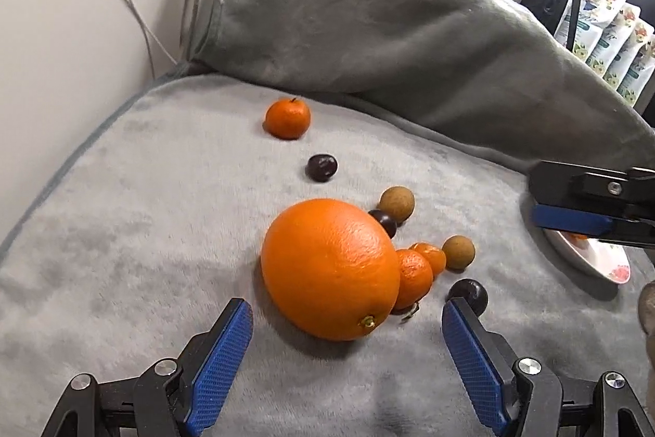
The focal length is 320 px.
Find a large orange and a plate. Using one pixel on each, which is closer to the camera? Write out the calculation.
Large orange: pixel (329, 261), depth: about 13.0 cm
Plate: pixel (598, 258), depth: about 31.0 cm
Depths: 13.0 < 31.0
Answer: large orange
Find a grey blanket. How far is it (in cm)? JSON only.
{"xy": [415, 42], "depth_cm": 30.4}
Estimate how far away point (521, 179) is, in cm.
39.6
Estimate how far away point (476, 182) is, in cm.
33.9
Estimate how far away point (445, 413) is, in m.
0.14
